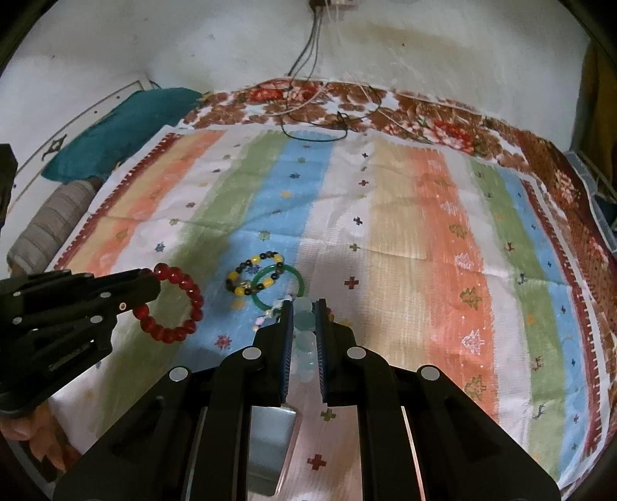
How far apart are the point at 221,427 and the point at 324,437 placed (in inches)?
8.48

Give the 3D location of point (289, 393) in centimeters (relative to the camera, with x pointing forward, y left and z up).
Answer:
(23.1, 2.1, -15.8)

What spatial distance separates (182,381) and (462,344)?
322 mm

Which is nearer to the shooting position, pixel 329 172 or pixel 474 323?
pixel 474 323

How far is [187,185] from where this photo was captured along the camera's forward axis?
0.475m

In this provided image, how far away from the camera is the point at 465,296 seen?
0.292 m

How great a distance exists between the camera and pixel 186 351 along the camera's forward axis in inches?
10.06

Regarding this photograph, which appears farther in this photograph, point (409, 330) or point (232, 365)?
point (409, 330)

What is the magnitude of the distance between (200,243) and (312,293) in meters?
0.207

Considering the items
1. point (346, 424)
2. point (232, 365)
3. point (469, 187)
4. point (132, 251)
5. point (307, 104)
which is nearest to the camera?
point (232, 365)

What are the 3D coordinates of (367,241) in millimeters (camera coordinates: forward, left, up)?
(357, -92, 17)

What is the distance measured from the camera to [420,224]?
1.246ft

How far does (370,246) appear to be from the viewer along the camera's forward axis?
35.1 centimetres

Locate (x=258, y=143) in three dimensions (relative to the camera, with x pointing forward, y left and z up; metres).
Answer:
(0.569, 0.130, 0.283)

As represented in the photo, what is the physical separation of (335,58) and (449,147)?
1.709 feet

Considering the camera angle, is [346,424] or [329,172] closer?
[346,424]

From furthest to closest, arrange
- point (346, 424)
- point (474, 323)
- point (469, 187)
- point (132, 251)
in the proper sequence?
point (469, 187) > point (132, 251) > point (474, 323) > point (346, 424)

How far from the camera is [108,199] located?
47.9 centimetres

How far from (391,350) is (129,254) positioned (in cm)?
45.9

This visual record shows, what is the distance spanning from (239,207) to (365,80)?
711 millimetres

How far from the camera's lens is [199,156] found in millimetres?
554

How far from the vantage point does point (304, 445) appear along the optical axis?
0.189 m

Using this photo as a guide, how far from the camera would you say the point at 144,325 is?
137 millimetres
